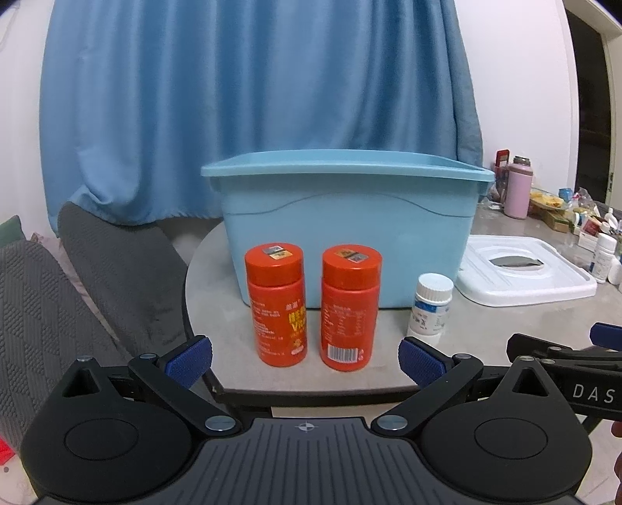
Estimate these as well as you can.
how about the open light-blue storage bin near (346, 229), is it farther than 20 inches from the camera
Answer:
no
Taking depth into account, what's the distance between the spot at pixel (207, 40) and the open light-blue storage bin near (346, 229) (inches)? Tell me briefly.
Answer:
Just about 33 inches.
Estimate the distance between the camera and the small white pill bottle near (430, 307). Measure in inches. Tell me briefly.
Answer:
10 inches, roughly.
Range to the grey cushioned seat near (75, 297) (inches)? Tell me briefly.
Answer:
Close to 21 inches.
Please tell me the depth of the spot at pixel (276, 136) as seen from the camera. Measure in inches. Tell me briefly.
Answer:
Approximately 33 inches.
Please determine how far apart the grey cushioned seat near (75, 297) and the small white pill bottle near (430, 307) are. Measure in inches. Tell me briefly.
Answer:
Approximately 29 inches.
